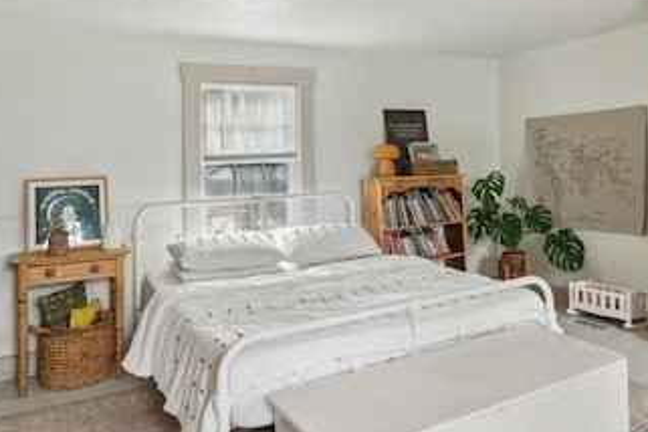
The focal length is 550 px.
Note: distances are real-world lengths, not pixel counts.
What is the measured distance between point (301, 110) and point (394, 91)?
94cm

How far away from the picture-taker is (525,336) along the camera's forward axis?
244cm

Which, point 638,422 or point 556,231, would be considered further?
point 556,231

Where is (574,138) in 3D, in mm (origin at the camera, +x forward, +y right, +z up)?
(4471, 2200, 680)

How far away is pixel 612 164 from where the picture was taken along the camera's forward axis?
4148mm

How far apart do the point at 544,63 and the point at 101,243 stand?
3.92 meters

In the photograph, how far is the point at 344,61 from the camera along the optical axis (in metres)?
4.72

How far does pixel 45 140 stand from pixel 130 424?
1.99m

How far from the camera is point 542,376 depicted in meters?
1.98

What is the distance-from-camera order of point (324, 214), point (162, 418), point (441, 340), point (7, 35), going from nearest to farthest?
point (441, 340), point (162, 418), point (7, 35), point (324, 214)

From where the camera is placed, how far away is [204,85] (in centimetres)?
435

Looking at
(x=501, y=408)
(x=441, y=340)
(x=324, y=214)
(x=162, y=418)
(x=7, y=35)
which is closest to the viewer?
(x=501, y=408)

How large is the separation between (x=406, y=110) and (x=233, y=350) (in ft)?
11.4

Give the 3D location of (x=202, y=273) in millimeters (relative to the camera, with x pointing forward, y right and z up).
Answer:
(3539, -705, -336)

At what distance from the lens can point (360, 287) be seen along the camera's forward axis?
10.2ft

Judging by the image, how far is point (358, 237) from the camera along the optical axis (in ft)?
13.4

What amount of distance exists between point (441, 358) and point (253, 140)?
2753 mm

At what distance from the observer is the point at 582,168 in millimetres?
4411

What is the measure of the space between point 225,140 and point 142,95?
0.66 metres

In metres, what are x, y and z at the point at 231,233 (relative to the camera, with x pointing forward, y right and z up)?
(4.33, -0.66, -0.11)

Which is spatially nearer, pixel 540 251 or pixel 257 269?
pixel 257 269

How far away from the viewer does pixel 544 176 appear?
482 centimetres

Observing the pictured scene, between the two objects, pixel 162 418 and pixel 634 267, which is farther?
pixel 634 267
